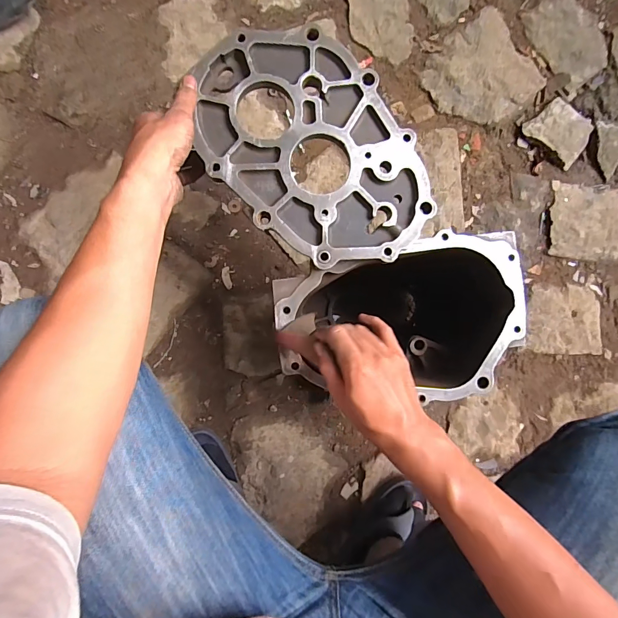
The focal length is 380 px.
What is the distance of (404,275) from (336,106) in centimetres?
33.3

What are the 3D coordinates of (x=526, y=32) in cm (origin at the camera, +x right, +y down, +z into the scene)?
(39.1, -49.7, 69.0)

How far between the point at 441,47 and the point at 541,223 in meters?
0.361

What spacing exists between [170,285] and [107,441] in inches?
14.45

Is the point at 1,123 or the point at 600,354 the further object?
the point at 600,354

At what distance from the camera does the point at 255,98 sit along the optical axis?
608mm

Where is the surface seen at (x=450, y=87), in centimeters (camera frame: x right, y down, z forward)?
(24.4, -38.2, 66.2)

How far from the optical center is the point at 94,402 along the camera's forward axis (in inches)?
9.34

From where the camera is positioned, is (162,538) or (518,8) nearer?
(162,538)

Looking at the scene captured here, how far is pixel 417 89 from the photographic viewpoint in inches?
26.26

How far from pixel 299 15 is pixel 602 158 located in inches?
24.05

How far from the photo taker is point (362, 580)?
1.289ft

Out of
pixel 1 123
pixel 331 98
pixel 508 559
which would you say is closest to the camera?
pixel 508 559

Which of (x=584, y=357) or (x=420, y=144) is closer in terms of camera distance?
(x=420, y=144)

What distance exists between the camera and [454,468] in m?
0.323

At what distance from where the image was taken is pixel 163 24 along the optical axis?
1.938 ft

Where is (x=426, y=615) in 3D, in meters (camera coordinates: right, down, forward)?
(0.109, 0.283, 0.353)

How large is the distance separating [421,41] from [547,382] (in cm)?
66.1

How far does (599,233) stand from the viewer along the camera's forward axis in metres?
0.714

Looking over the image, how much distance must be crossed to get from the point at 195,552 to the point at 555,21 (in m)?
0.972

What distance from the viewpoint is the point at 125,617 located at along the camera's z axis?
27.3 cm

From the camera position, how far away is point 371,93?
391mm

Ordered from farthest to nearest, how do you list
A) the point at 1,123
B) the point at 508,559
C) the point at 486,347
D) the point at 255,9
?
the point at 255,9
the point at 1,123
the point at 486,347
the point at 508,559
